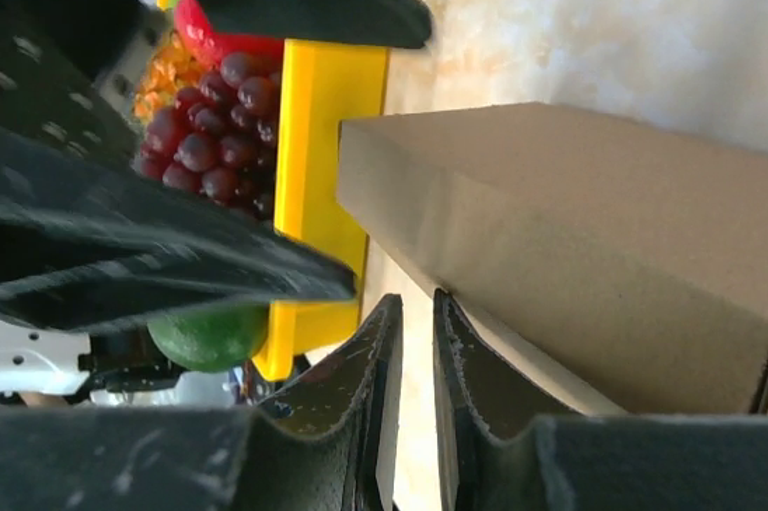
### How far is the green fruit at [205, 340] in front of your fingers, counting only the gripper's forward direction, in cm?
Roughly 6 centimeters ahead of the tips.

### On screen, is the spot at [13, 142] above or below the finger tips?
In the 2D image, the spot at [13, 142] is above the finger tips.

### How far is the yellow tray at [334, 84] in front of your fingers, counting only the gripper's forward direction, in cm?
Roughly 16 centimeters ahead of the tips.

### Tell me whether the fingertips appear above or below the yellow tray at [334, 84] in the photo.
In the photo, the fingertips are below the yellow tray at [334, 84].

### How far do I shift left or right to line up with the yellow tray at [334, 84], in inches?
Should be 2 inches to the left.

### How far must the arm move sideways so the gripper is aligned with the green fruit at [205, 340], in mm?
I'd say 118 millimeters to the left.

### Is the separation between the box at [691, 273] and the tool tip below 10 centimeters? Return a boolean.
True

